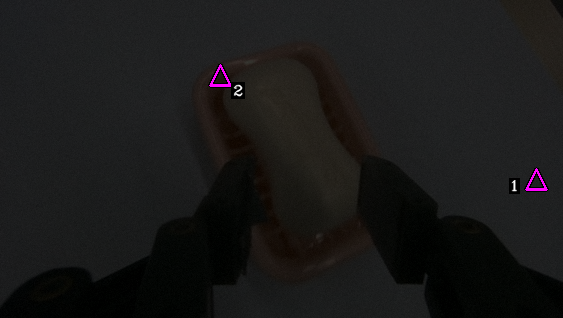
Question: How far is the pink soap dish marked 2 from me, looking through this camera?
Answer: around 15.7 cm

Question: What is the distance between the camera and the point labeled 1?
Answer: around 21.2 cm

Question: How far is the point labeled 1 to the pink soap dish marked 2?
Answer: around 23.9 cm

